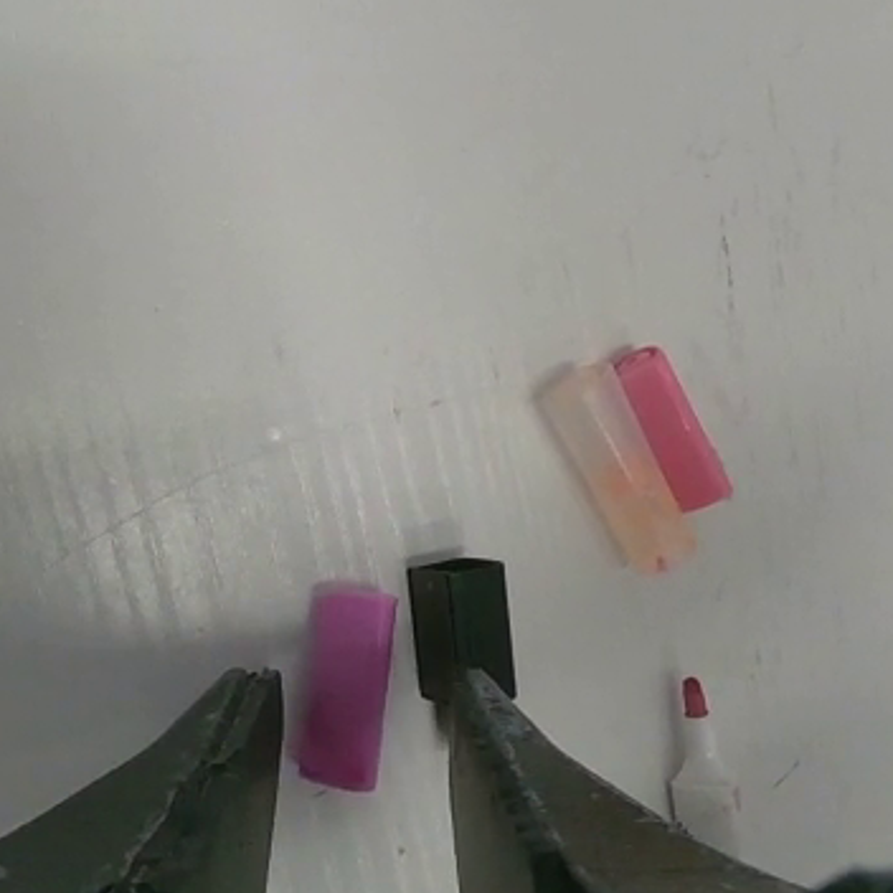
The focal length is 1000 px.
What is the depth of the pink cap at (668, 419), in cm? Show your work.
True size ≈ 3.1 cm
Endpoints: (636, 351), (709, 505)
Apparent size = √((709 - 636)² + (505 - 351)²) = 170 px
Distance = focal length × true size / apparent size = 1000 × 3.1 / 170 = 18.2 cm
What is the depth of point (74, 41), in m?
0.133
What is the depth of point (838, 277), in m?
0.207
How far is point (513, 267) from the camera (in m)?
0.169
